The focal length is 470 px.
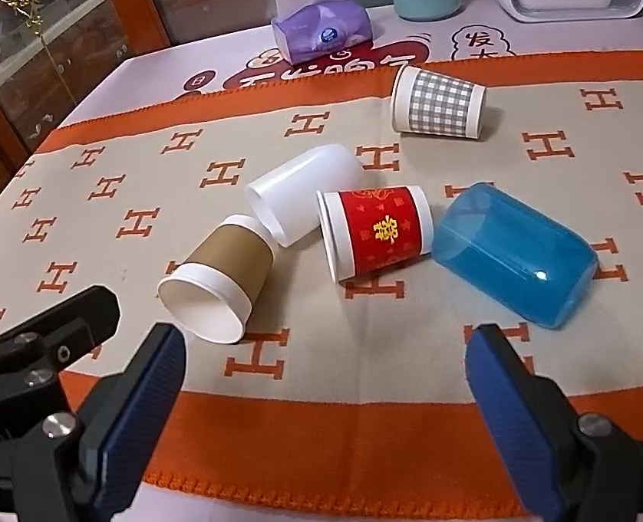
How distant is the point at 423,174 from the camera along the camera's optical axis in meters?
0.425

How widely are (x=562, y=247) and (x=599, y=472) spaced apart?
227mm

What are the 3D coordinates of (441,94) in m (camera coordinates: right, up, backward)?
(0.113, 0.154, -0.410)

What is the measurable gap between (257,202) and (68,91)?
3.362 feet

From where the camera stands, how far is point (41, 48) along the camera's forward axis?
0.986m

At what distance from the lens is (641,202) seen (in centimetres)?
33.4

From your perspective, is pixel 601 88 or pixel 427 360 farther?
pixel 601 88

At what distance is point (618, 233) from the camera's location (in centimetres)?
32.3

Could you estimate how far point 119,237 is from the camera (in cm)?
47.4

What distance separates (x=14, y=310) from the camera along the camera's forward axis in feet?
1.437

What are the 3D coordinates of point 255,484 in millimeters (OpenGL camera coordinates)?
(-42, -144, -275)

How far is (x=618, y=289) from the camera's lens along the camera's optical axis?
0.963 feet

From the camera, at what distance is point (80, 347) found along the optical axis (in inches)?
5.07

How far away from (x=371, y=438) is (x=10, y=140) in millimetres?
1426

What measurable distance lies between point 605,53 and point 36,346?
2.163ft

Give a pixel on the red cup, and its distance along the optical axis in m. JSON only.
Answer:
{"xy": [378, 230], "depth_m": 0.324}

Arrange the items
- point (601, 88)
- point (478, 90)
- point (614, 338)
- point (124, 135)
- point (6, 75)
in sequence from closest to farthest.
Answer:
point (614, 338)
point (478, 90)
point (601, 88)
point (124, 135)
point (6, 75)

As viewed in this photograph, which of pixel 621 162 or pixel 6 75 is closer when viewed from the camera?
pixel 621 162
